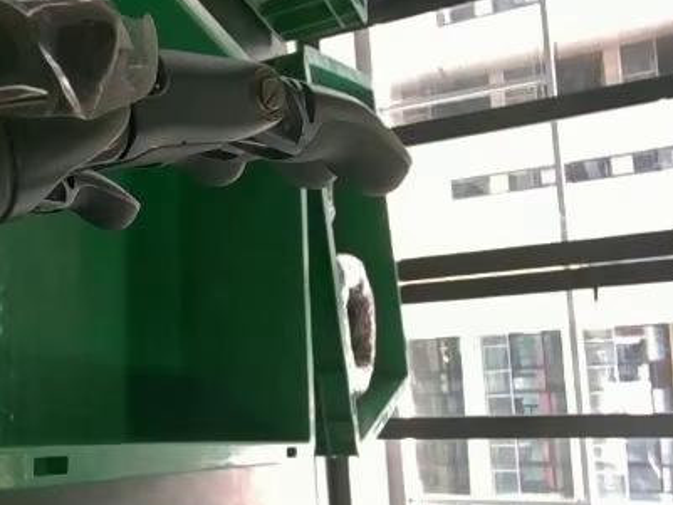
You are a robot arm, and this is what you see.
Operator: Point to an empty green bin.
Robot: (146, 327)
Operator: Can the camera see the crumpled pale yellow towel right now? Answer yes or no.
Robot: no
